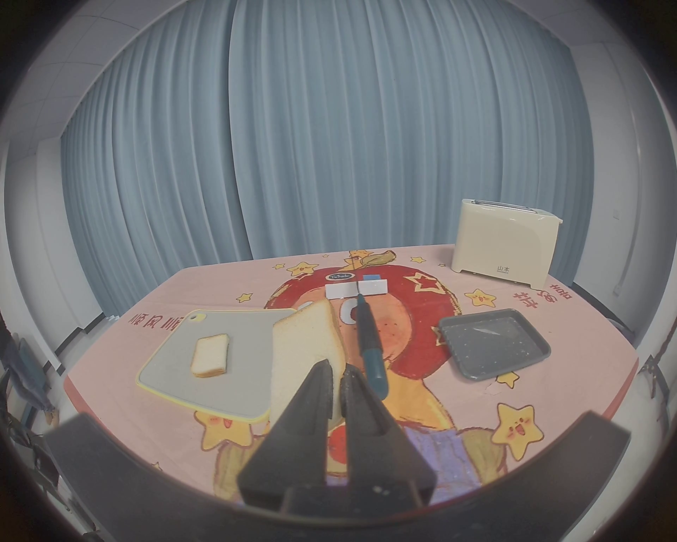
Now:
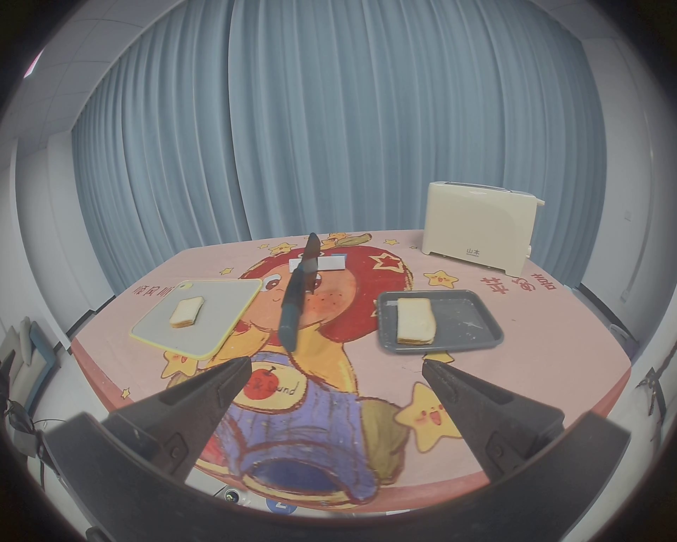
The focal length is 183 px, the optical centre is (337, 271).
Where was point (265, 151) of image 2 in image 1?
[267, 162]
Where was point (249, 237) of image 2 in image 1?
[249, 254]
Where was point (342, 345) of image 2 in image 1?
[422, 382]
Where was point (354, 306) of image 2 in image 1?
[415, 336]
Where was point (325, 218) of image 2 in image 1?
[330, 232]
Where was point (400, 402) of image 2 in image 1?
[491, 425]
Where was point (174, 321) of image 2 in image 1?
[197, 369]
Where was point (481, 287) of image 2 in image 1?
[517, 304]
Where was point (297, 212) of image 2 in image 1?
[300, 226]
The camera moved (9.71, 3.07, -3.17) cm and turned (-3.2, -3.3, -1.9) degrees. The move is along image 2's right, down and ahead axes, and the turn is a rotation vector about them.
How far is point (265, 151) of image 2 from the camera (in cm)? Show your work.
Same point in image 1: (267, 162)
Lens distortion: too large to triangulate
Depth by eye ≈ 88.1 cm
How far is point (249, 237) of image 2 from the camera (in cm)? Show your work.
Same point in image 1: (249, 254)
Lens distortion: too large to triangulate
Depth by eye ≈ 114.3 cm
